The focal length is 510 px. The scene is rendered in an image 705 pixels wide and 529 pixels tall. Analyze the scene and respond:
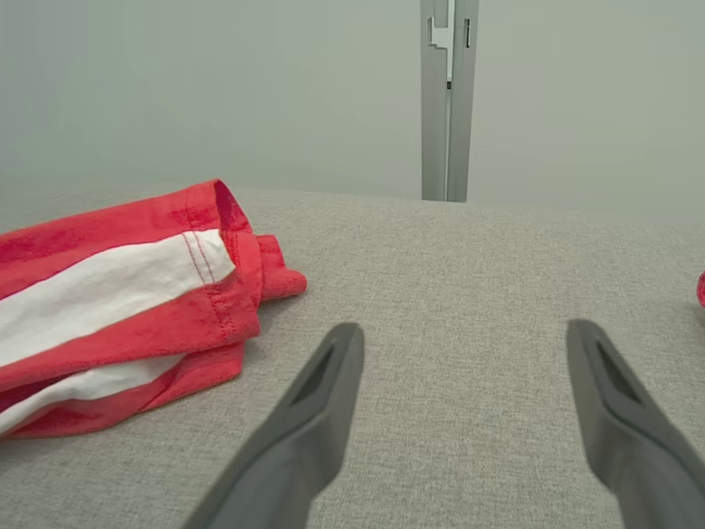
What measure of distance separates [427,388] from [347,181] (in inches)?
22.31

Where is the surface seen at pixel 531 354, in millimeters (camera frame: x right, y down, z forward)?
(99, 50, 271)

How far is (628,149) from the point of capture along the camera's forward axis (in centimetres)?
64.3

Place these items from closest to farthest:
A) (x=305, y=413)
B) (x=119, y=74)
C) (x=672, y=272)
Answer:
(x=305, y=413)
(x=672, y=272)
(x=119, y=74)

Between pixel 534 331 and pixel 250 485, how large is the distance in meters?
0.248

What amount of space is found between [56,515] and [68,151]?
774mm

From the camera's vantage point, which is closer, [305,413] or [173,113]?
[305,413]

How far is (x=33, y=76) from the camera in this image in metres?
0.814

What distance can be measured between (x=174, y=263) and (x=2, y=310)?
75mm

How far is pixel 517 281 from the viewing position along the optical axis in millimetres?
335

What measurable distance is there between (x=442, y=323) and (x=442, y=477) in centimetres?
10.4

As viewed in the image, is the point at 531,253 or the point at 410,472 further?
the point at 531,253

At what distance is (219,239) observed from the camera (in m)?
0.268

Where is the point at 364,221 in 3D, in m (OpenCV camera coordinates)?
(0.011, -0.036, 0.430)

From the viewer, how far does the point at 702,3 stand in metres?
0.538

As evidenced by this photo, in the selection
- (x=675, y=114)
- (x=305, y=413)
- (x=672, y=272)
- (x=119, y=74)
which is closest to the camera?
(x=305, y=413)

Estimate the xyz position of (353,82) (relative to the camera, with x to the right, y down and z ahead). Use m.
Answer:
(0.003, -0.245, 0.709)

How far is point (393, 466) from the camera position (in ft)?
0.723

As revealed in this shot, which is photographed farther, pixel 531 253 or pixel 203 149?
pixel 203 149

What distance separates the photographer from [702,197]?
64.0cm

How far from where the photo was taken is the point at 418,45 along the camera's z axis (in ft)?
2.166

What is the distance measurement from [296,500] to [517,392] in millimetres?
198

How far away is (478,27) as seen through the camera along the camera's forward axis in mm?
629
